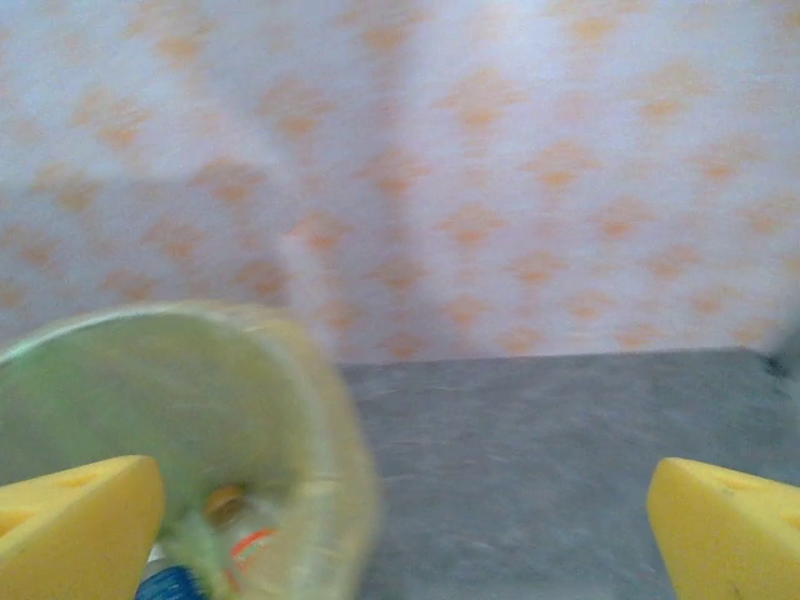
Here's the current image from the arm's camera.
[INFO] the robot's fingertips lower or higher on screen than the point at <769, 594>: Higher.
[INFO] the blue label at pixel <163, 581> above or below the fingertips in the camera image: Below.
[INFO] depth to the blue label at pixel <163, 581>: 374 mm.
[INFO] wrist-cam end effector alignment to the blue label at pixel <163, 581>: Left 188 mm, down 290 mm.
